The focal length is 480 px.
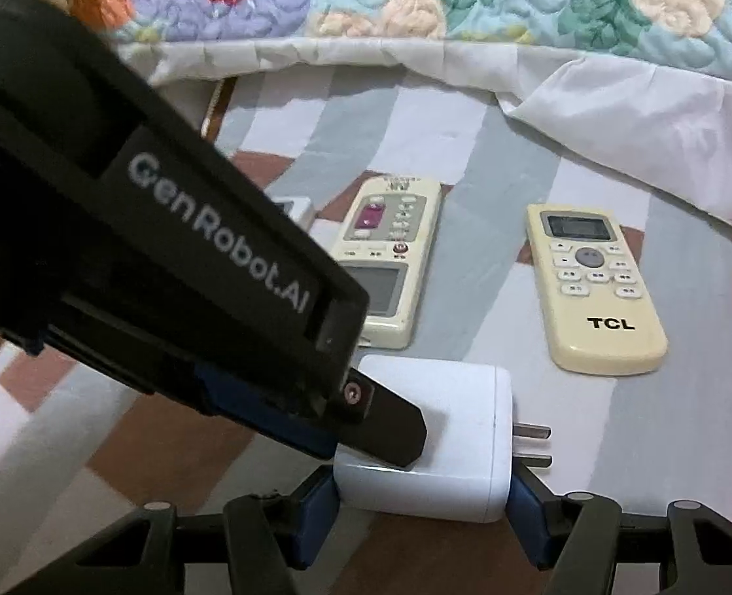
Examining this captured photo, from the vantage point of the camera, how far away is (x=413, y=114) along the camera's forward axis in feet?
1.196

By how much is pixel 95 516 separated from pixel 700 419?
11.02 inches

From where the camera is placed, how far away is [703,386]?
7.37 inches

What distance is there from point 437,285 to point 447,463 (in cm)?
14.3

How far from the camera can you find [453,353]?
0.224m

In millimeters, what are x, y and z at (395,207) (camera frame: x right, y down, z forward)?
(17, -54, 292)

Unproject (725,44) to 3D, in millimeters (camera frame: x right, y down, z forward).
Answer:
(212, -169, 212)

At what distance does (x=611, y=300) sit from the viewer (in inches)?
8.42

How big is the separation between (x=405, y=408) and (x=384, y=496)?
2.7 centimetres

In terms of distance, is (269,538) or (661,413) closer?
(269,538)

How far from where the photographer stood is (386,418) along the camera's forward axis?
12.0cm

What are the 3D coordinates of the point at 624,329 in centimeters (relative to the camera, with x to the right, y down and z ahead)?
(11.7, 1.2, 20.0)

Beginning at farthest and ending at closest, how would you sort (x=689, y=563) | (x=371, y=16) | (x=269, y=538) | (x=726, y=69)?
(x=371, y=16) → (x=726, y=69) → (x=269, y=538) → (x=689, y=563)

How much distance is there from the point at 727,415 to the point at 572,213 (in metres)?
0.147

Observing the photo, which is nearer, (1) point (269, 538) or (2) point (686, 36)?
(1) point (269, 538)

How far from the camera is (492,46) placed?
309 mm

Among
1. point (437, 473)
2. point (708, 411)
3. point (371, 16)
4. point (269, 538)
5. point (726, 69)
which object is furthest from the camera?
point (371, 16)

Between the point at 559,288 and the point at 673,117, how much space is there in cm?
15.5

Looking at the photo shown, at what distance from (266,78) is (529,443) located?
1.231 feet

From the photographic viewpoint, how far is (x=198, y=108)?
0.436 meters

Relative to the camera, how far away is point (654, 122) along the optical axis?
0.261 meters

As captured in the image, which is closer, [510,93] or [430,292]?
[430,292]

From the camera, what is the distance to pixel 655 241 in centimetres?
26.7
